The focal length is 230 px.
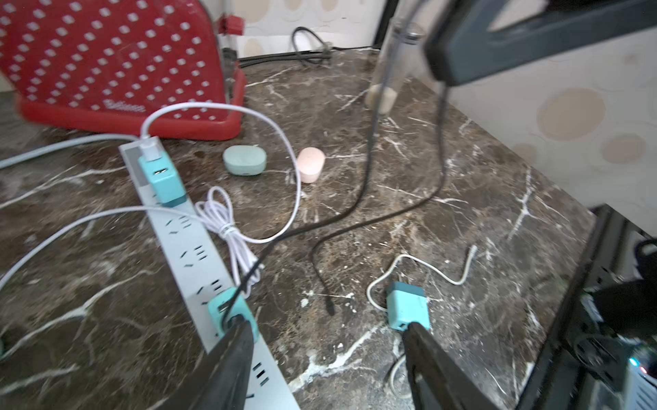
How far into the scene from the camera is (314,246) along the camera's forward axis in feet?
1.012

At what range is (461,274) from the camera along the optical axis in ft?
1.099

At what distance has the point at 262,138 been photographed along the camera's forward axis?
40.3cm

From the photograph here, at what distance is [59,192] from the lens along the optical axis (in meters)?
0.278

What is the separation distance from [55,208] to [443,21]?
407mm

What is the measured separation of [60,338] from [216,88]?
0.968 feet

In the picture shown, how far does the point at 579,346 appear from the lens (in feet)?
0.976

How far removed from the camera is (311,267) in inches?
11.54

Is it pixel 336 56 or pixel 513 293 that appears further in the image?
pixel 336 56

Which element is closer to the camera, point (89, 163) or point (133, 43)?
point (133, 43)

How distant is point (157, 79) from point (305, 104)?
26.7 cm

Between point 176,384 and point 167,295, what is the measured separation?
7.8cm

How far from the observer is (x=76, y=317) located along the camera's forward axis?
0.217 m

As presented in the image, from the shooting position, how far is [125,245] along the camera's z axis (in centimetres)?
26.1

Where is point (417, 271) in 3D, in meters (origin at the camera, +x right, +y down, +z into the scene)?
(0.128, 0.088, 0.321)

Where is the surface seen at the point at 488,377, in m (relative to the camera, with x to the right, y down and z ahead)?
(0.189, 0.188, 0.266)
